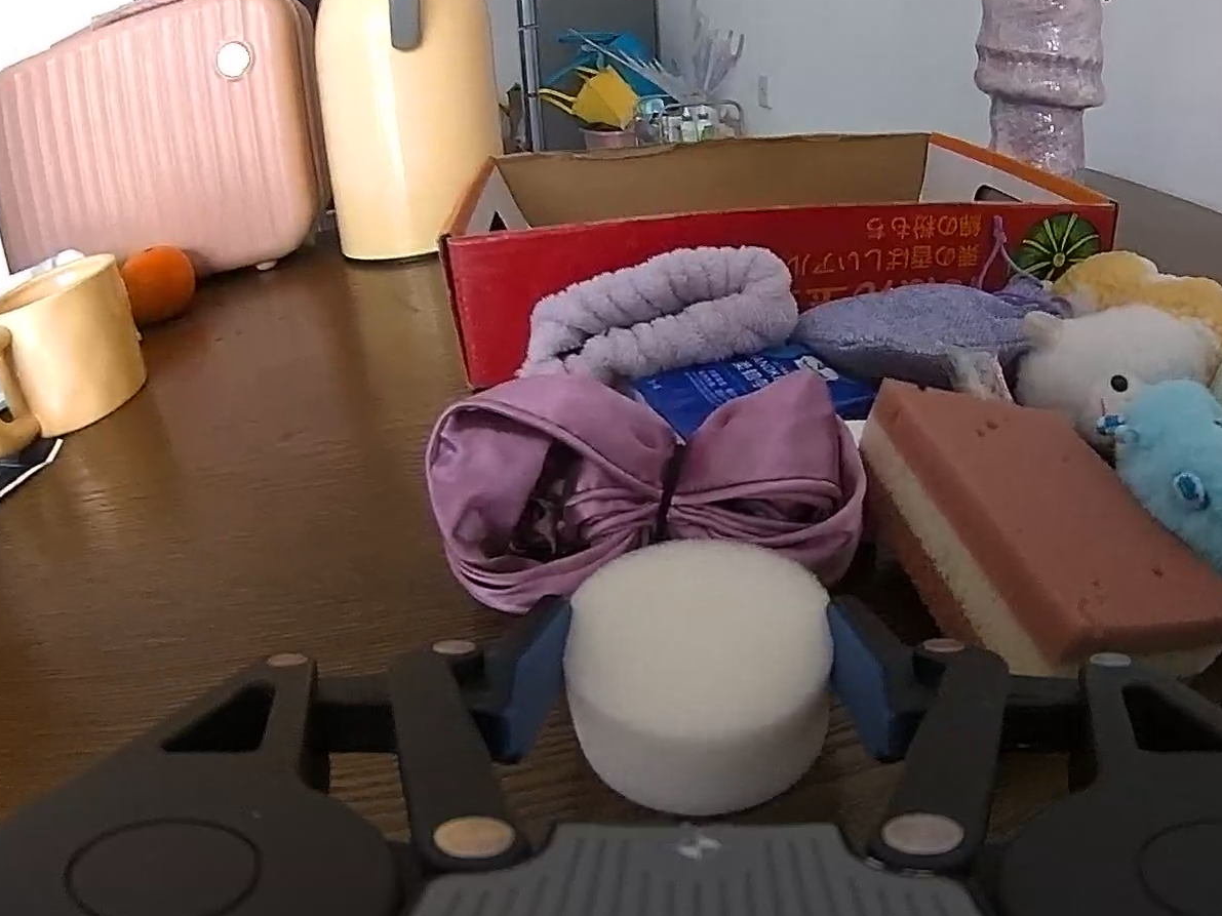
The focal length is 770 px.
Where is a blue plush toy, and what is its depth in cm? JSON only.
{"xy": [1188, 458], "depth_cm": 17.2}
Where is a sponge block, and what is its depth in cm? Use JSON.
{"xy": [698, 652], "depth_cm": 12.5}
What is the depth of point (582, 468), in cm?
19.9
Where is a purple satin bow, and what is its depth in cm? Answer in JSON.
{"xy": [550, 476], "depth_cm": 20.0}
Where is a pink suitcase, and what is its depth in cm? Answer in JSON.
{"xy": [173, 120], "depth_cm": 45.3}
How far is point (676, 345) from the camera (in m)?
0.28
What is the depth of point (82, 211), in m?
0.45
